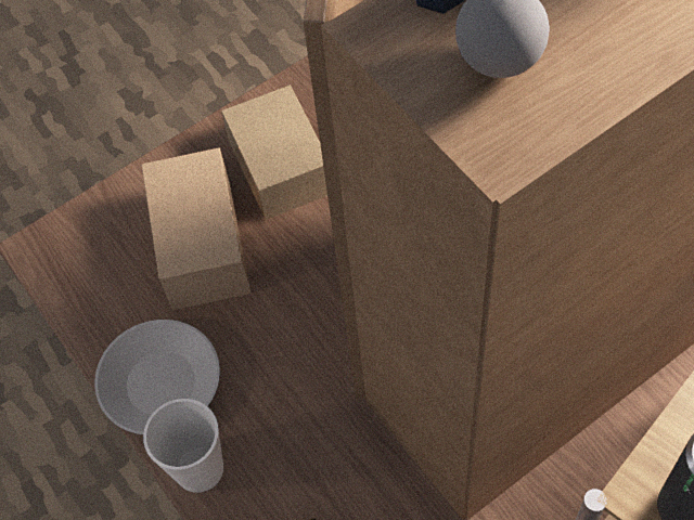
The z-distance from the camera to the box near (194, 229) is one hundred thirty-five centimetres.
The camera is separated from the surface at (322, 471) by one hundred twenty-nine centimetres.
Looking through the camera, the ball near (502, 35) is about sixty-eight centimetres away.
